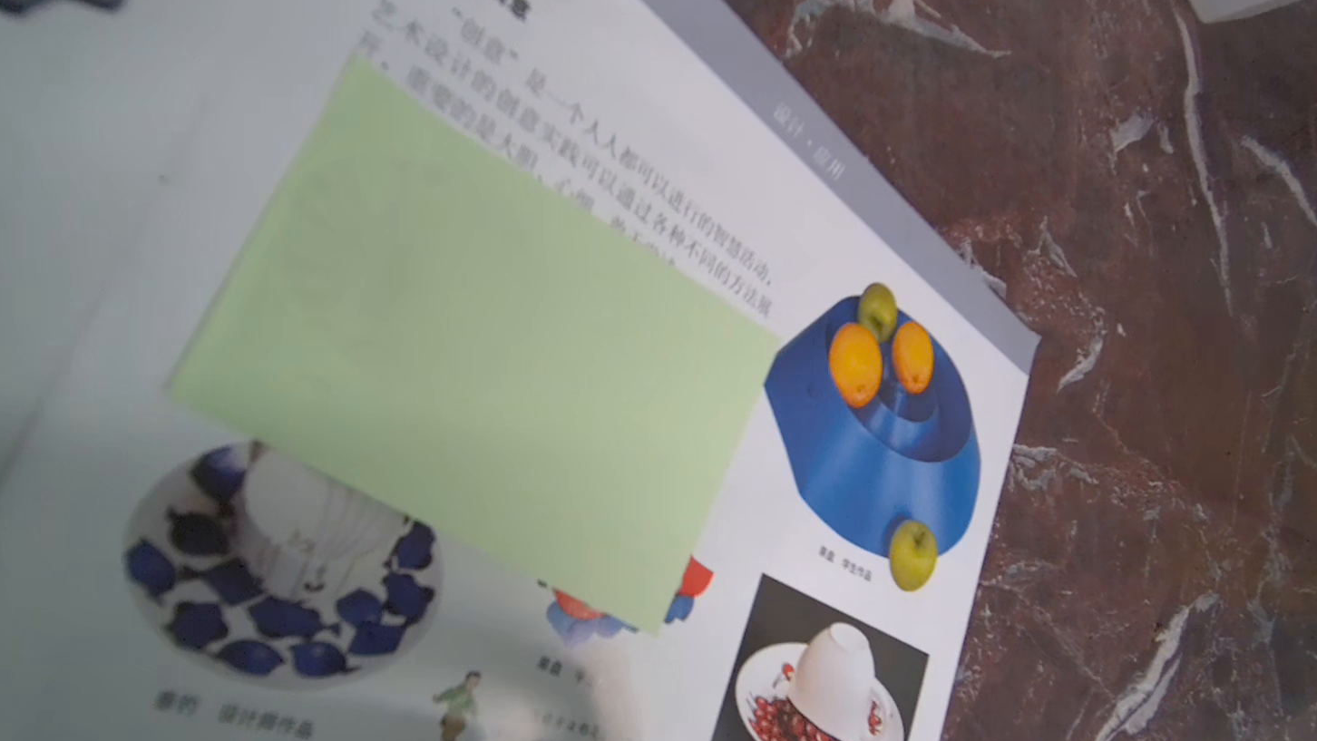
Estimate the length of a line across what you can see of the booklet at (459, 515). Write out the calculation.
Actual size ~ 18.8 cm
Edges: (37, 416), (963, 634)
Apparent size = sqrt((963 - 37)**2 + (634 - 416)**2) = 951 px
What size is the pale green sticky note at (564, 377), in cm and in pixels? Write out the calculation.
Actual size ~ 8.7 cm
Edges: (257, 224), (730, 460)
Apparent size = sqrt((730 - 257)**2 + (460 - 224)**2) = 529 px
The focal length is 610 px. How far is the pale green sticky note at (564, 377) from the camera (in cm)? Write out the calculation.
Depth = focal length * actual size / apparent size = 610 * 8.7 / 529 = 10.0 cm
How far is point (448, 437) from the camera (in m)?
0.10
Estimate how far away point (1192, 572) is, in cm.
23.0
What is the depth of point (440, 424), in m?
0.09
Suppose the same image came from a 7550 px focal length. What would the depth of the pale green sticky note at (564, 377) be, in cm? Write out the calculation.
Depth = focal length * actual size / apparent size = 7550 * 8.7 / 529 = 124.2 cm
